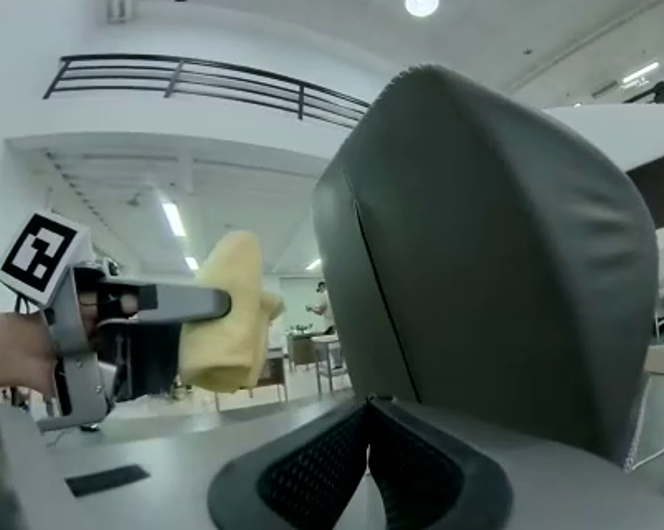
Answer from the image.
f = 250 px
(1) What distance is the point at (189, 96) from the camera at in feet? Just the number.
Solution: 7.9
(2) Which of the point at (496, 228) and the point at (210, 212) is the camera farther from?
Solution: point at (210, 212)
(3) Which of the point at (362, 175) or the point at (199, 212) is the shorter distance from the camera?
Solution: point at (362, 175)
(4) Quick one: depth of the point at (195, 147) in feet? Just the number.
Solution: 7.6
(5) From where this photo was taken, how far away is the point at (217, 357) in feet? Just the number.
Solution: 0.7
